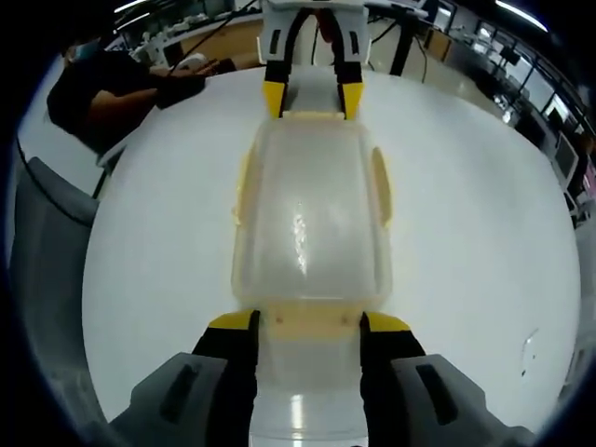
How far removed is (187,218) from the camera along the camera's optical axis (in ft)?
0.486

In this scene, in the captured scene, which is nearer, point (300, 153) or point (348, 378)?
point (348, 378)

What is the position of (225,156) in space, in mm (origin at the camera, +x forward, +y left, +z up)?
(172, 78, 68)

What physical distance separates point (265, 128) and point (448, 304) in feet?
0.779

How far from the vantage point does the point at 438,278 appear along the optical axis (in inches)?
5.10

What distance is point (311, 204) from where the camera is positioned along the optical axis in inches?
5.93

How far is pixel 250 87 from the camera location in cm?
22.5

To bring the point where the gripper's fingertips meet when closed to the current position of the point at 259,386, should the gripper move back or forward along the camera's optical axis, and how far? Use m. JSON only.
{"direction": "back", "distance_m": 0.026}

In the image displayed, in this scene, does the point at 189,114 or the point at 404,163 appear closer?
the point at 404,163

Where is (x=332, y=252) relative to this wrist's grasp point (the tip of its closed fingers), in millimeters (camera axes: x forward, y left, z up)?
(9, -7, 37)

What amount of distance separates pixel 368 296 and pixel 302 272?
49 mm

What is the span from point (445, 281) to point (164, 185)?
10.87 inches

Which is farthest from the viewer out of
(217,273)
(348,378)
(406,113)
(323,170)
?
(406,113)

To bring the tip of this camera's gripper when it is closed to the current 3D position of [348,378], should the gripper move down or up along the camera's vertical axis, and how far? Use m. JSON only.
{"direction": "down", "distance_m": 0.050}

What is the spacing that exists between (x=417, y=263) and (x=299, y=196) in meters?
0.108

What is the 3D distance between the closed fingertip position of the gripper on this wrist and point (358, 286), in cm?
2.9

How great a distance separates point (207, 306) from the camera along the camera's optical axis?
0.123 metres

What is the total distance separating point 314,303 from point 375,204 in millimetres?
87

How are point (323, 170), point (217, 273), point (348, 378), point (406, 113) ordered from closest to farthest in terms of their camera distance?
point (348, 378) → point (217, 273) → point (323, 170) → point (406, 113)

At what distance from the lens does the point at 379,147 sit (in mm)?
176

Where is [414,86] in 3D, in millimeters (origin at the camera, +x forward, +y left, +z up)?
(245, -193, 250)

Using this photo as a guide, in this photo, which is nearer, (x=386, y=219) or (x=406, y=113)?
(x=386, y=219)

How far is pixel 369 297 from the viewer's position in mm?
126

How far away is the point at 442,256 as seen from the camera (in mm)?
136

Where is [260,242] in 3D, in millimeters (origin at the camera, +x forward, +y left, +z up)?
(140, 33, -12)

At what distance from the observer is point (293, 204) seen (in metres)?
0.150

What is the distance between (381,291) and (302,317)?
58mm
